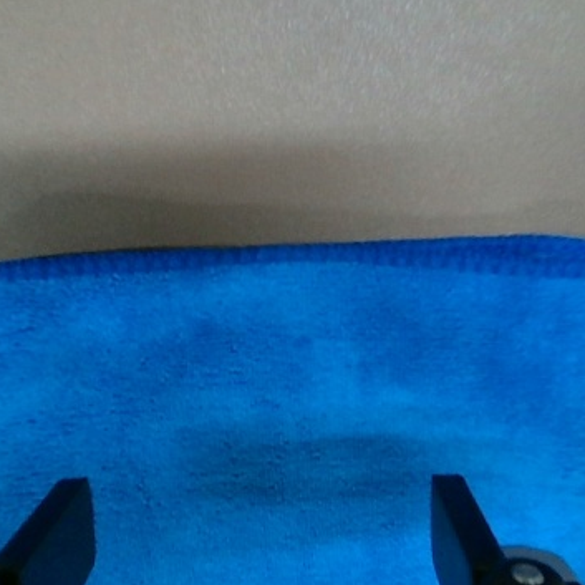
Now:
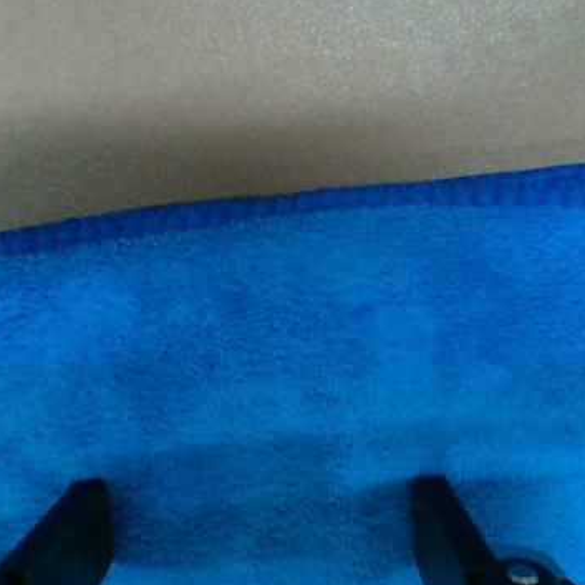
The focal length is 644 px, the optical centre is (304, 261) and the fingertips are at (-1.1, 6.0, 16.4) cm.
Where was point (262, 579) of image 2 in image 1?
[209, 553]
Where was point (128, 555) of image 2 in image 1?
[101, 526]
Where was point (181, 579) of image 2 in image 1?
[141, 546]
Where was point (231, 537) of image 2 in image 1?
[185, 516]
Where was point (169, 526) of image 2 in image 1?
[135, 499]
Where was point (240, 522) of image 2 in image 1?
[193, 504]
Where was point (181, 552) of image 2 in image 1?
[143, 524]
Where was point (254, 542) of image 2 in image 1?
[204, 521]
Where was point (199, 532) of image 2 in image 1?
[159, 510]
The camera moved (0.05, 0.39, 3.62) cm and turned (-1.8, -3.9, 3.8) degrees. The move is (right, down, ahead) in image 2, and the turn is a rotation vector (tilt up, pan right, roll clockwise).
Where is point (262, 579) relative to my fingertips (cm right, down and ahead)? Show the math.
In image 1: (209, 553)
Lens distortion: small
Corrected for the turn = (209, 553) rotated by (1.8, 3.9, -3.8) degrees = (273, 531)
Shift in y = 531 - 579 = -48 px
Pixels from centre = 531 - 261 = 270 px
Depth = (focal length * move down - pixels from centre * move ahead) / shift = (644 * 0.39 - 270 * 3.62) / (-48) = (251.16 - 977.4) / (-48) = -726.24 / (-48) = 15.1 cm
Right of the camera = (x - centre x) * depth / focal length = (262 - 304) * 15.1 / 644 = -1.0 cm
Down from the camera = (y - centre y) * depth / focal length = (579 - 261) * 15.1 / 644 = 7.5 cm
Offset = (right, down, depth) - fingertips = (-1.0, 7.5, 15.1) - (-1.1, 6.0, 16.4) = (0.1, 1.5, -1.3) cm
Between the fingers? maybe
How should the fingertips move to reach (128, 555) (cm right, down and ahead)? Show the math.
In image 1: (101, 526)
Lens distortion: small
Corrected for the turn = (101, 526) rotated by (1.8, 3.9, -3.8) degrees = (167, 509)
Shift in y = 509 - 555 = -46 px
Pixels from centre = 509 - 261 = 248 px
Depth = (focal length * move down - pixels from centre * move ahead) / shift = (644 * 0.39 - 248 * 3.62) / (-46) = (251.16 - 897.76) / (-46) = -646.6 / (-46) = 14.1 cm
Right of the camera = (x - centre x) * depth / focal length = (128 - 304) * 14.1 / 644 = -3.9 cm
Down from the camera = (y - centre y) * depth / focal length = (555 - 261) * 14.1 / 644 = 6.4 cm
Offset = (right, down, depth) - fingertips = (-3.9, 6.4, 14.1) - (-1.1, 6.0, 16.4) = (-2.8, 0.4, -2.3) cm
Between the fingers? maybe
